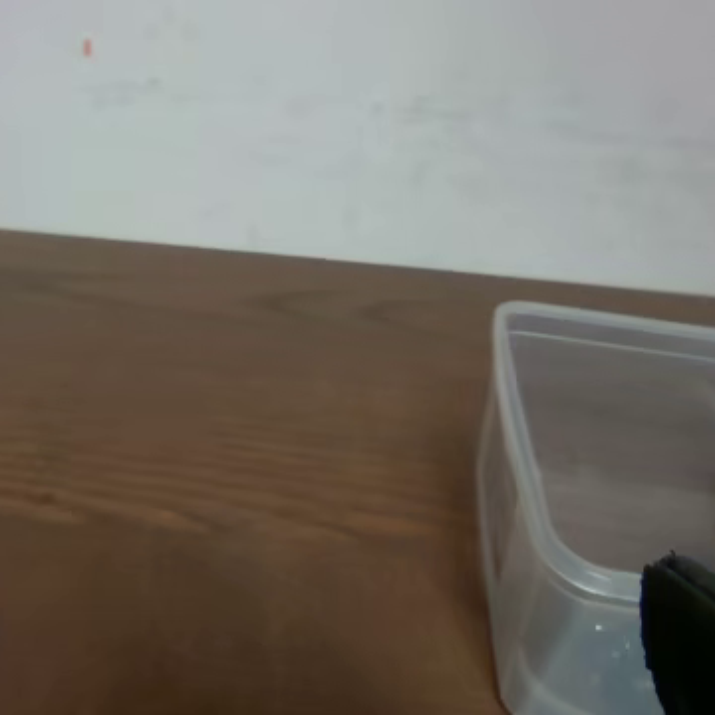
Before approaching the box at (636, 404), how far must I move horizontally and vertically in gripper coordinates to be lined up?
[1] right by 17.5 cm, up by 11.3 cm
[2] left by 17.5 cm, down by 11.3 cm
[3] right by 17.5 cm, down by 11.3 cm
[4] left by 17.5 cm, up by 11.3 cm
3
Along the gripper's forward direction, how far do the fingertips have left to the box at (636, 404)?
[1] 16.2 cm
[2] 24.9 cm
2
